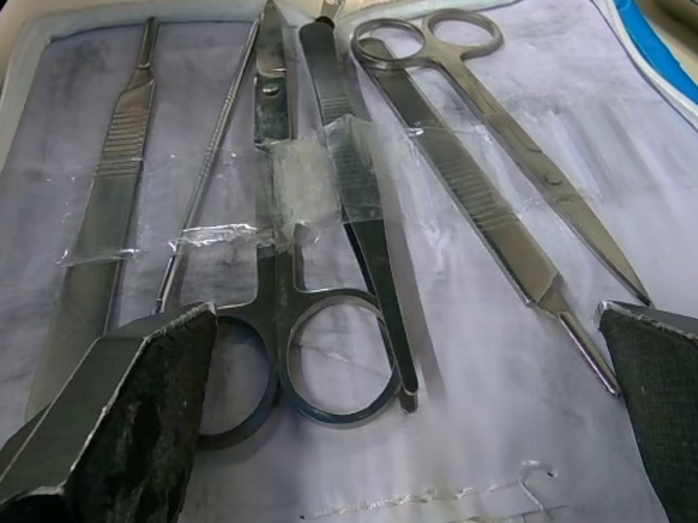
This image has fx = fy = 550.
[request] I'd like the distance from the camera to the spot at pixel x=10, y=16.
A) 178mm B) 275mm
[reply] A
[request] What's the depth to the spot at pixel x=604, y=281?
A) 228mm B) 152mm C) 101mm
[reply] C
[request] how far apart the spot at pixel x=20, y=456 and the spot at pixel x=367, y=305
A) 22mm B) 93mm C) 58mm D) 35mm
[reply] C
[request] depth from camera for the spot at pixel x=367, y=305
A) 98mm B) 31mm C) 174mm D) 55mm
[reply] A
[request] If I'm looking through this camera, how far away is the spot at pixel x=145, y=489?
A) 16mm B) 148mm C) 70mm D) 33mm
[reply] C
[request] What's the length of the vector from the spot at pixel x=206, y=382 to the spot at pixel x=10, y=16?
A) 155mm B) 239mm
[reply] A
